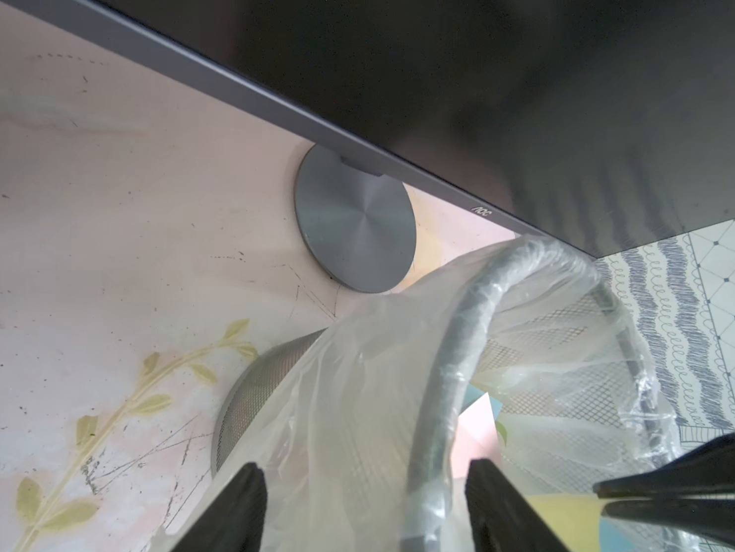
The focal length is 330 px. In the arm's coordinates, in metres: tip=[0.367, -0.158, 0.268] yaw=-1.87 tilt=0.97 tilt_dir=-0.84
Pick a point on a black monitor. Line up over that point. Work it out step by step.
Black monitor: pixel (613, 125)
Where the gripper would land: (367, 479)
Gap right in the picture ≈ 0.160 m
Gap up in the picture ≈ 0.174 m
Picture right, in the arm's axes = (cos(yaw), sin(yaw)) = (cos(-1.87), sin(-1.87)) = (-0.295, -0.956)
Picture up, in the arm's axes = (-sin(yaw), cos(yaw)) = (0.956, -0.295)
Move = gap right · picture right + gap up · picture up = 0.160 · (-0.295, -0.956) + 0.174 · (0.956, -0.295) = (0.119, -0.204) m
Goal = tip + move = (0.367, -0.158) + (0.119, -0.204) = (0.486, -0.362) m
Length of the move = √(0.119² + (-0.204)²) = 0.236 m
Already lined up (within 0.02 m)? 0.236 ≥ 0.02, so no
